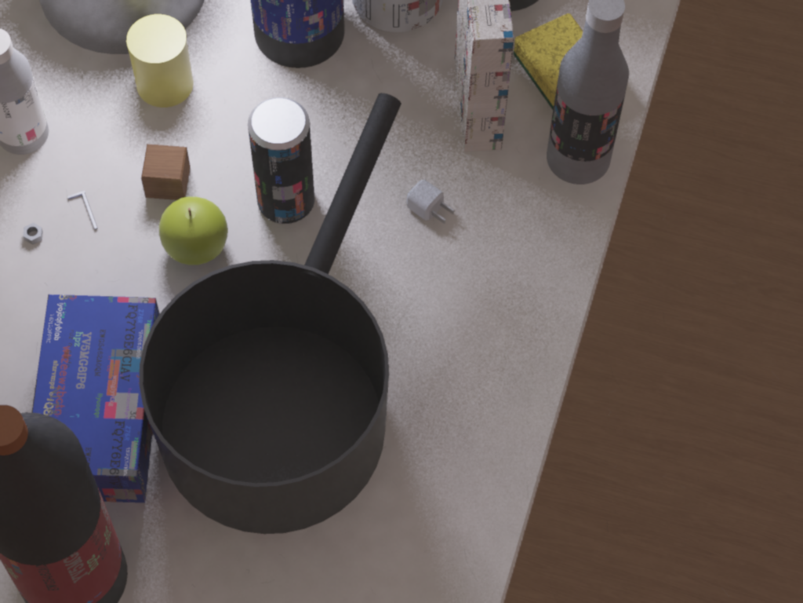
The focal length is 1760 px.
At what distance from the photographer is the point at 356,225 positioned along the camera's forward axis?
159.8 centimetres

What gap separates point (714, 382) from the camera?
256.1 cm

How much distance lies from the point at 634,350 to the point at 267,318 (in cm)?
115.1

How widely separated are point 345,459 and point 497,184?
0.36 m

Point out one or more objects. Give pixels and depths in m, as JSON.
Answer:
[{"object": "nut", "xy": [30, 229], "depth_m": 1.588}]

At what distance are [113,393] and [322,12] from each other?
0.41m

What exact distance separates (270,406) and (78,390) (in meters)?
0.17

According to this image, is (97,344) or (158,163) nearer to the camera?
(97,344)

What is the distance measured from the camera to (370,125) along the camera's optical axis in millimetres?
1483

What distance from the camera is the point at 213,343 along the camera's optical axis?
1.54 metres

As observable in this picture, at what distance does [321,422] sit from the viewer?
1504 mm

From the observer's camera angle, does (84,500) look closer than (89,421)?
Yes

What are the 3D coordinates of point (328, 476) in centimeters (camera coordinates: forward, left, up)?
(138.2, 5.7, -13.8)

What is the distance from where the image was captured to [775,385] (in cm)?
256.1

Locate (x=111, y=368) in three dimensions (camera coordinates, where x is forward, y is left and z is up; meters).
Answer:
(1.464, 0.242, -0.056)

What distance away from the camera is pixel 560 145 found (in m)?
1.58

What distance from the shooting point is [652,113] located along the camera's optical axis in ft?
9.11

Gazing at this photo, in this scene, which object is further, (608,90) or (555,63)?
(555,63)
